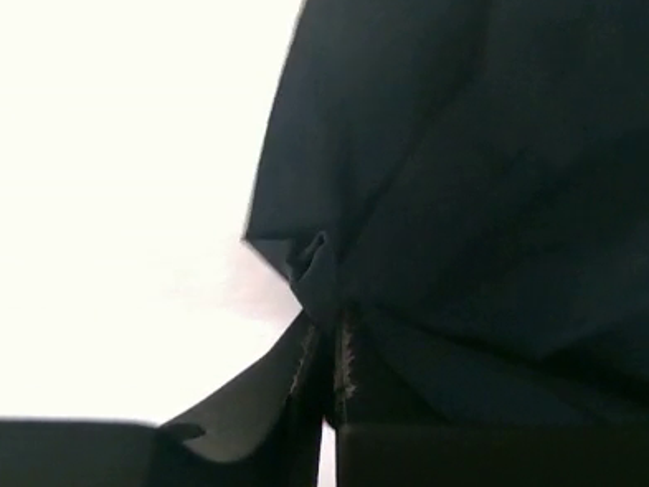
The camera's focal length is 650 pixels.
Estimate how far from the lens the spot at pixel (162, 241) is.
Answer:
About 0.174 meters from the camera.
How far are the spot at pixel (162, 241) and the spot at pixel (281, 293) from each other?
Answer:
About 0.034 meters apart.
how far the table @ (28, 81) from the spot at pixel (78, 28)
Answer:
Approximately 0.020 meters.
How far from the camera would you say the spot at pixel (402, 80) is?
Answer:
0.148 meters or so.
